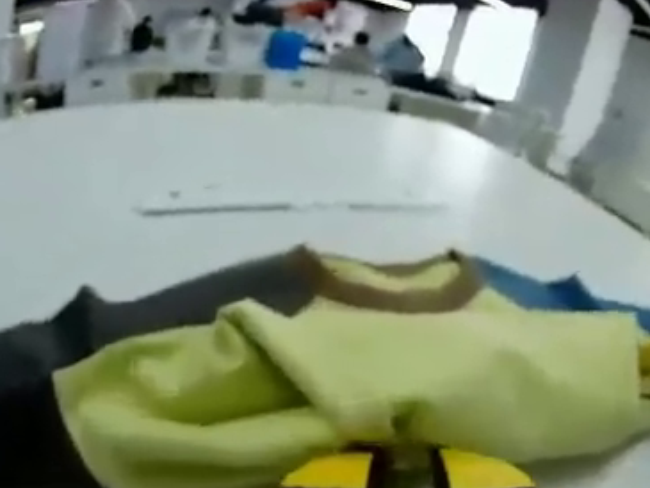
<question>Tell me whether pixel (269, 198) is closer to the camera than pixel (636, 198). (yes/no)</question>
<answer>yes</answer>
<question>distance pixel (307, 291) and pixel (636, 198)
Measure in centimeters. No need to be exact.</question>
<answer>424 centimeters</answer>
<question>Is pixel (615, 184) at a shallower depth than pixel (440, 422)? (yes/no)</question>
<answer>no</answer>
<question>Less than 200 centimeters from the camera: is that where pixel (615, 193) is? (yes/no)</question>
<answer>no</answer>
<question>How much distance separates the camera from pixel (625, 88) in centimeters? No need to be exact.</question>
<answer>300 centimeters, roughly.</answer>
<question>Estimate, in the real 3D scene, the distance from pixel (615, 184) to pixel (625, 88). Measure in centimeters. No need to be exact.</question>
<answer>Looks like 119 centimeters.</answer>
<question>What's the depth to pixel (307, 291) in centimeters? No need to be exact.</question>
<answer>22 centimeters, roughly.</answer>
